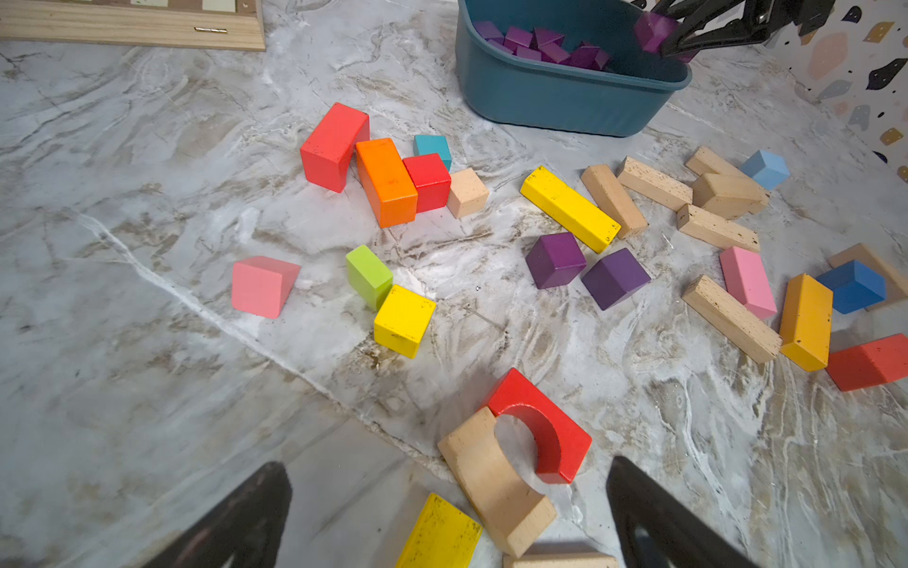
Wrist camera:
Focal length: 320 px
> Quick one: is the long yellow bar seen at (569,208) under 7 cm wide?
yes
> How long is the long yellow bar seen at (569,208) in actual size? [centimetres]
8.9 cm
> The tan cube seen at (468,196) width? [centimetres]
3.3 cm
